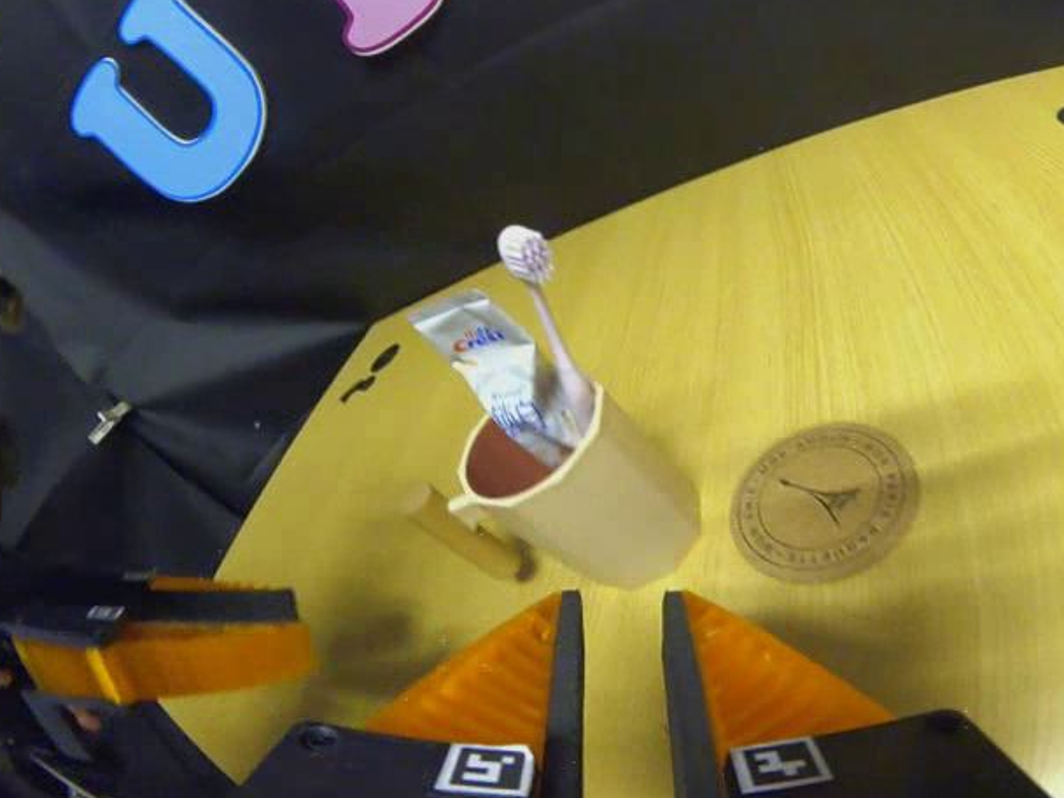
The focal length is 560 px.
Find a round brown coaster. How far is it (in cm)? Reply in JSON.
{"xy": [826, 490], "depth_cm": 23.3}
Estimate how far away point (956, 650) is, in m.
0.14
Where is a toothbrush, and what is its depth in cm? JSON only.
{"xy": [524, 249], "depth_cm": 18.5}
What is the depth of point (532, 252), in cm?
18.7
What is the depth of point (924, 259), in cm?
30.6
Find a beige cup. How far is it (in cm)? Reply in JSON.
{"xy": [601, 508], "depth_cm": 22.2}
